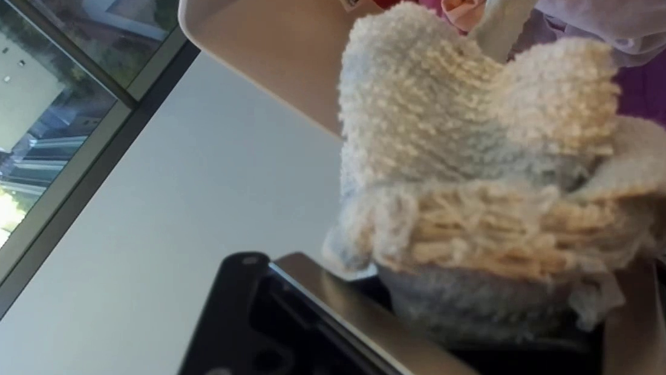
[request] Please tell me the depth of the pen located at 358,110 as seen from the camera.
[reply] No pen in view, so I can't say.
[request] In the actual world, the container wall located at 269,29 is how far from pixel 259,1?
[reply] about 1.0 inches
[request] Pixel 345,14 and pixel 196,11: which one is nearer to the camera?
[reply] pixel 196,11
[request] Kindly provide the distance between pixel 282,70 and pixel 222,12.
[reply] about 2.6 inches
